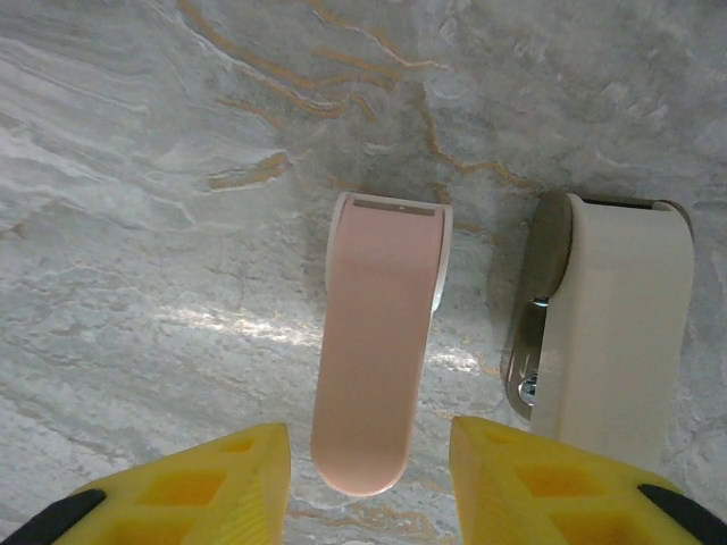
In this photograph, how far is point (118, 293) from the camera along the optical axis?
138 mm

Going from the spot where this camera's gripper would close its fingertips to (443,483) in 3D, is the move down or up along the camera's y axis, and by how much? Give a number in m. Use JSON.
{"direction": "down", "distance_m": 0.033}

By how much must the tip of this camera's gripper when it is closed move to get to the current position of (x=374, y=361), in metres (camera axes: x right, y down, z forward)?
(0.001, -0.017, 0.000)

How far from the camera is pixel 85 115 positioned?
122 mm

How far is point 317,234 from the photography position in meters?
0.124

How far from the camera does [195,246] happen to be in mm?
130

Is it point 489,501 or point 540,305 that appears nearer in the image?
point 489,501

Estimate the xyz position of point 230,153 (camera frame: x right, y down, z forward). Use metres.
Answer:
(-0.037, -0.033, 0.121)

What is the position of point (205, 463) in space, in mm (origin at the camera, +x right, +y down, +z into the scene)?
(-26, 31, 72)

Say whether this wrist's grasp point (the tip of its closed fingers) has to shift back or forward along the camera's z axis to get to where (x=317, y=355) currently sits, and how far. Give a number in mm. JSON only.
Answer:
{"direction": "forward", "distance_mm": 43}

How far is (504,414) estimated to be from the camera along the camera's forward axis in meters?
0.134

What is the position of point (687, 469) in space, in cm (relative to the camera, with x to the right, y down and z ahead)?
(9.7, 5.9, 13.2)

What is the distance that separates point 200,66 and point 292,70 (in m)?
0.025

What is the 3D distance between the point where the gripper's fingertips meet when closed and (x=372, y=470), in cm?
0.8

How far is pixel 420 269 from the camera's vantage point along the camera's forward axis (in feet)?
0.303

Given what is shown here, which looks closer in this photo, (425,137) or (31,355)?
(425,137)

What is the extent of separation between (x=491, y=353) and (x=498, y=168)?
5.3 centimetres

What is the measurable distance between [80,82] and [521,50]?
4.57 inches

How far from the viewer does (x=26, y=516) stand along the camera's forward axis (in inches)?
6.76

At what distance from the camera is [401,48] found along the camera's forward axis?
108mm

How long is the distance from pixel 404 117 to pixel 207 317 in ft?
0.272

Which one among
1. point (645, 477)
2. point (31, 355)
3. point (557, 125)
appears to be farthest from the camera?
point (31, 355)

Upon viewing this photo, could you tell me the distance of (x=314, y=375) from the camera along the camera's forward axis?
0.138 metres

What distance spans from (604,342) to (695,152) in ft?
0.189

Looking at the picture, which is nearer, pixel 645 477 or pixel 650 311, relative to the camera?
pixel 645 477

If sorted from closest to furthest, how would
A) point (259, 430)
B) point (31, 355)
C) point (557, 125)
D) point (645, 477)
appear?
point (645, 477)
point (259, 430)
point (557, 125)
point (31, 355)

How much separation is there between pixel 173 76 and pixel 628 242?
0.116 m
